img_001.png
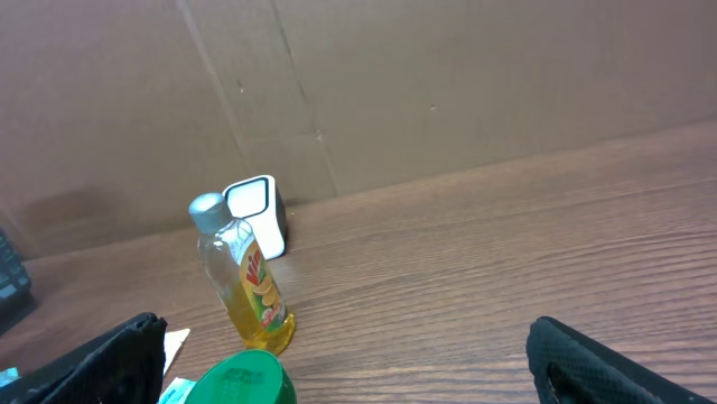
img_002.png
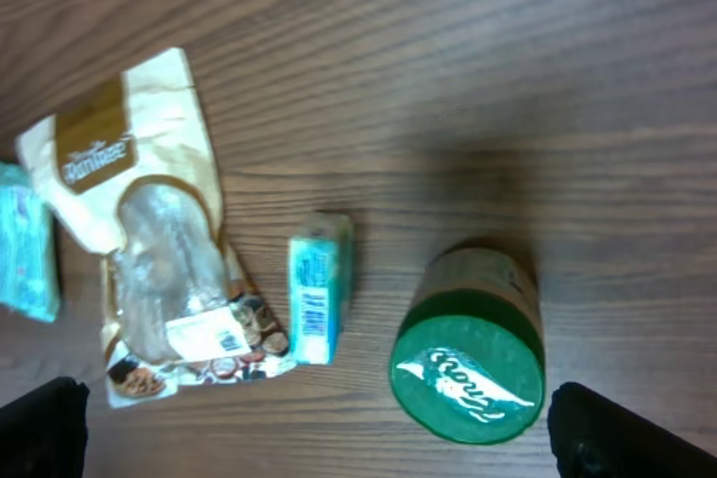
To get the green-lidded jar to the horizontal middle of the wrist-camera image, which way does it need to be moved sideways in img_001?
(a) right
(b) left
(a)
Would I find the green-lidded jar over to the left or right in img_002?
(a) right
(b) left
(a)
